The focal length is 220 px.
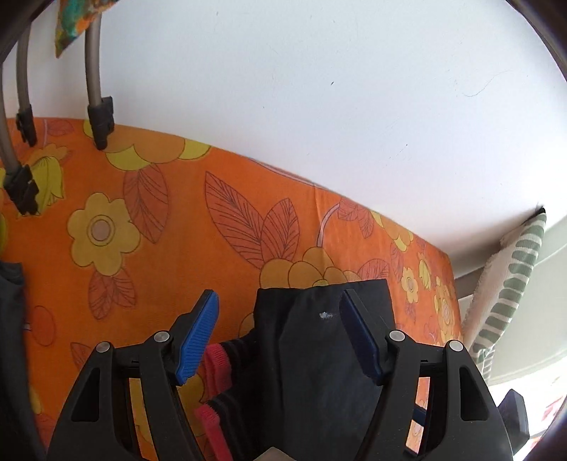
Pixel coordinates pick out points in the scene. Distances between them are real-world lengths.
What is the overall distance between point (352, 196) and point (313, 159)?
9.3cm

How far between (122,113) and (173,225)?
0.14 metres

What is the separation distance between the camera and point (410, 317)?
27.3 cm

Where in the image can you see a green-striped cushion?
(510, 284)

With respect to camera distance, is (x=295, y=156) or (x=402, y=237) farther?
(x=402, y=237)

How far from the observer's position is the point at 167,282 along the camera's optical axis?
5.44 inches

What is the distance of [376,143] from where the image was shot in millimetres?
209

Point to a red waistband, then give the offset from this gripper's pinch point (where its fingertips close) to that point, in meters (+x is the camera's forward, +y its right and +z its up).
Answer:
[216,365], offset (-0.015, -0.039, -0.047)

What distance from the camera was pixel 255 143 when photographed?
21.3cm

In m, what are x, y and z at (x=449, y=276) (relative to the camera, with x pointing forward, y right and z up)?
(0.468, 0.478, -0.116)

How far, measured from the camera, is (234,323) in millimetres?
150

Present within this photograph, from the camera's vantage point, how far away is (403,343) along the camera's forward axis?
65mm

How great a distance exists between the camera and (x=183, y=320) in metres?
0.08

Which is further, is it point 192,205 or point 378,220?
point 378,220

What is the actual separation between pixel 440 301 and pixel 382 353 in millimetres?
447

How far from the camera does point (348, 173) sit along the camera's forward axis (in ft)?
0.84

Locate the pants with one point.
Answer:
(319,372)

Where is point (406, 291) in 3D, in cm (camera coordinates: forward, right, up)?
(29.1, 19.9, -8.8)

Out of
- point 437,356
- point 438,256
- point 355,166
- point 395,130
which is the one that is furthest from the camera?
point 438,256

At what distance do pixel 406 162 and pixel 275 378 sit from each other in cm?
27.0
